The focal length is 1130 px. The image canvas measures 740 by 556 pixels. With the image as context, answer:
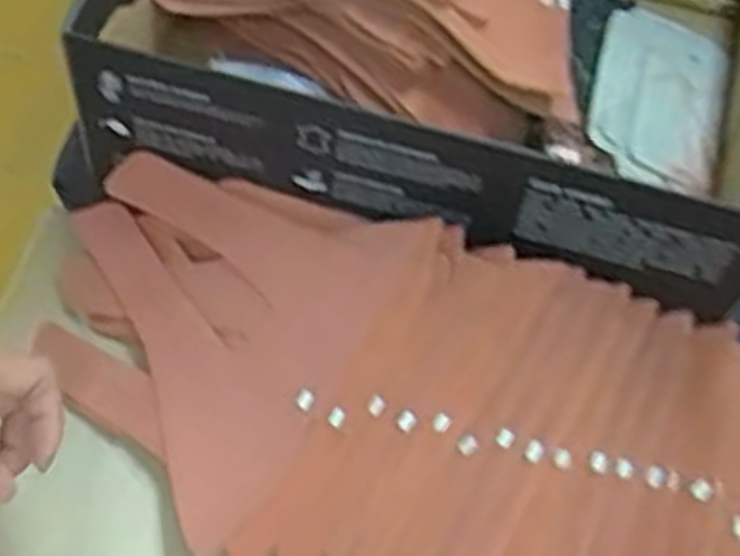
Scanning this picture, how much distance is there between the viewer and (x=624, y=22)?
0.67 meters

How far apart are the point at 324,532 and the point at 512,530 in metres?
0.08

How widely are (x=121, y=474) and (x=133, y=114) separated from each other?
0.18 meters

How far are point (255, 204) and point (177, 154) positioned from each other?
1.85 inches

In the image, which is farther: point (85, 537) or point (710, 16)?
point (710, 16)

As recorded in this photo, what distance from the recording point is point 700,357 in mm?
558

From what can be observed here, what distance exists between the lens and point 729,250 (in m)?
0.51

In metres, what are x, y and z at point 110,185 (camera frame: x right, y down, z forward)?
(-0.136, -0.049, 0.580)

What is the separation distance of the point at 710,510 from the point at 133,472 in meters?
0.27

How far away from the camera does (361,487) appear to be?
52.6 centimetres

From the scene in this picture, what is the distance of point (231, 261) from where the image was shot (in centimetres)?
57.2

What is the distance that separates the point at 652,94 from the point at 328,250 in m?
0.22

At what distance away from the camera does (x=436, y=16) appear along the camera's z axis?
582 millimetres

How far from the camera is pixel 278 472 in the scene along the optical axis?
1.743 feet

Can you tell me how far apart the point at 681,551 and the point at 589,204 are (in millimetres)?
154

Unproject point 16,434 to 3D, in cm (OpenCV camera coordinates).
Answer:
(-15.4, 6.8, 48.1)

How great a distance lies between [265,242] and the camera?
0.56m

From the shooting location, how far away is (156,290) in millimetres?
584

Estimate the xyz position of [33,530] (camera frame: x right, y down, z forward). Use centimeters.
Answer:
(-16.6, 12.5, 54.6)
